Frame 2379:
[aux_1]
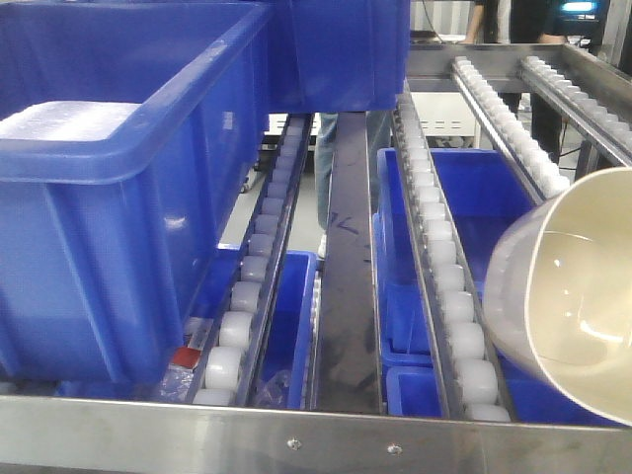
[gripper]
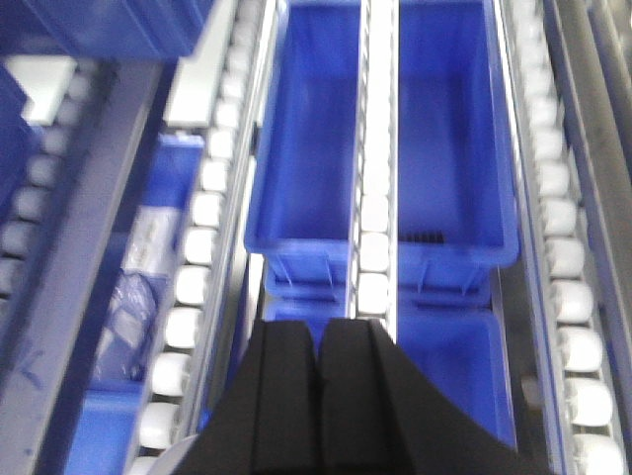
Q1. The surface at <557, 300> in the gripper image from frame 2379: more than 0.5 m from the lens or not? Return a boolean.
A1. false

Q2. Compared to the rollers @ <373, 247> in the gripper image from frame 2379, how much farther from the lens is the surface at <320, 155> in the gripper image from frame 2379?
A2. roughly 0.494 m

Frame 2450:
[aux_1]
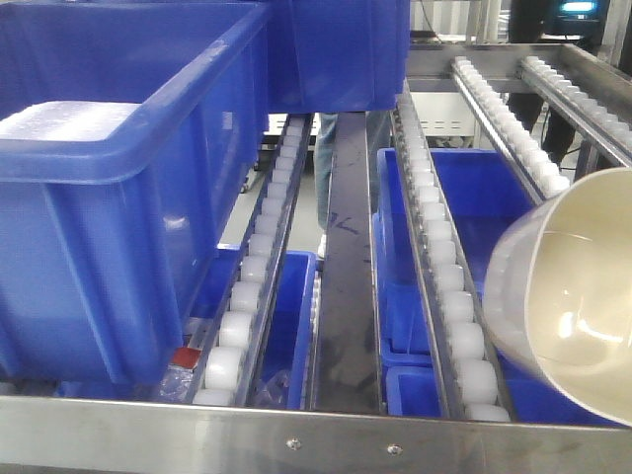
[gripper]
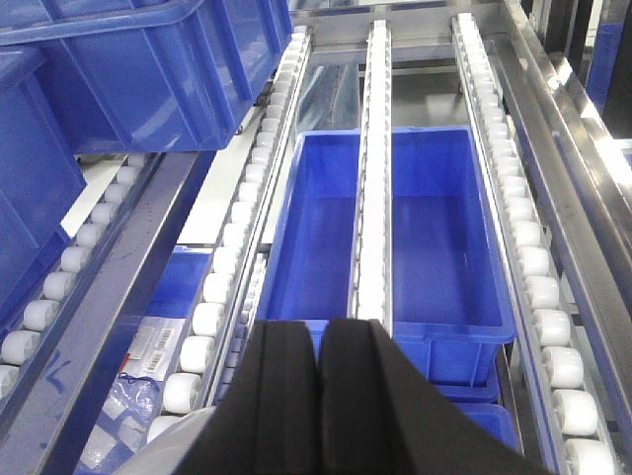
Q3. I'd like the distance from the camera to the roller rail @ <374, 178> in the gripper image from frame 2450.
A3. roughly 0.556 m

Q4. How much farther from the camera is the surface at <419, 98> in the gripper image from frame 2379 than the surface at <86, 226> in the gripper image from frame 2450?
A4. 0.381 m

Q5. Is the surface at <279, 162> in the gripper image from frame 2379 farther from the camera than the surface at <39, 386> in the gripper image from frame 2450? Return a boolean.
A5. true

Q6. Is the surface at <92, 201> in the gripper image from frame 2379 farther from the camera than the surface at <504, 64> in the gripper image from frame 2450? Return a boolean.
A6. false

